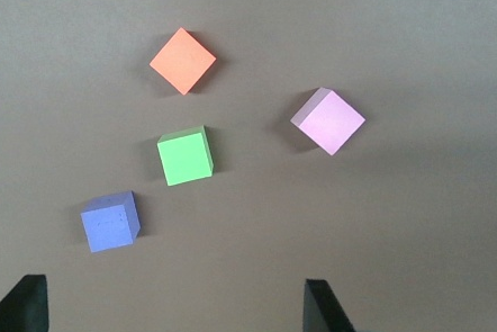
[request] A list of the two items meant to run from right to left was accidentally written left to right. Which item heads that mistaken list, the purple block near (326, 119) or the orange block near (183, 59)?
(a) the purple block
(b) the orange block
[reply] b
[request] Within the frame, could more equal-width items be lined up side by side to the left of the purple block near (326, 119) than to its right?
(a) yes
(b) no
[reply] a
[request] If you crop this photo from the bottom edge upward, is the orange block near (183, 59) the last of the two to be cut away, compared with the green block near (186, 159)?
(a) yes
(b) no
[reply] a
